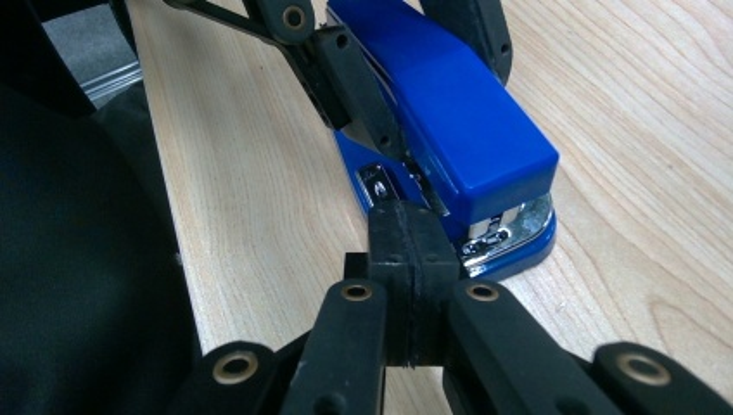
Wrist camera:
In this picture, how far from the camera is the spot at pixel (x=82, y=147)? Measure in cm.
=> 19.3 centimeters
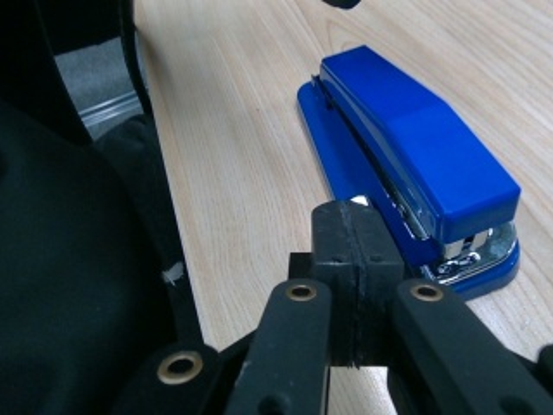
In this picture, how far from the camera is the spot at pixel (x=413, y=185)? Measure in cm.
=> 10.4 centimeters
